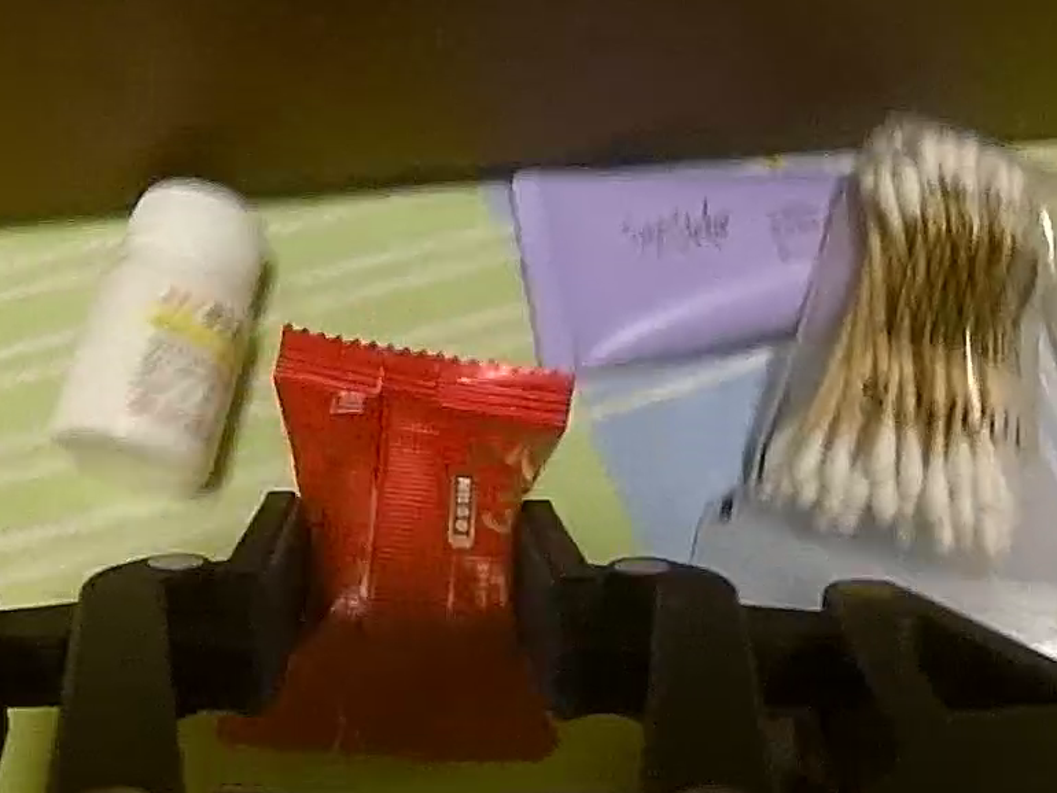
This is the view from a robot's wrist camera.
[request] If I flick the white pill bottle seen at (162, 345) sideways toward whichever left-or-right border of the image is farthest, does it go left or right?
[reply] Right
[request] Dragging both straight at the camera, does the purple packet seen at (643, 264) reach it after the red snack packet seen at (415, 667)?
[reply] Yes
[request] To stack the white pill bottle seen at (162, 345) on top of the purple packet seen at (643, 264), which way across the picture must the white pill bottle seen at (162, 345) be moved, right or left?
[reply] Right
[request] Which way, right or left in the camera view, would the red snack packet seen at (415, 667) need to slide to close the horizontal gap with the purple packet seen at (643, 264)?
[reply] Right
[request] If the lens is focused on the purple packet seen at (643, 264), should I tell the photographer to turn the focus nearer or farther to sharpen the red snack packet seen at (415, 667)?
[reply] Nearer
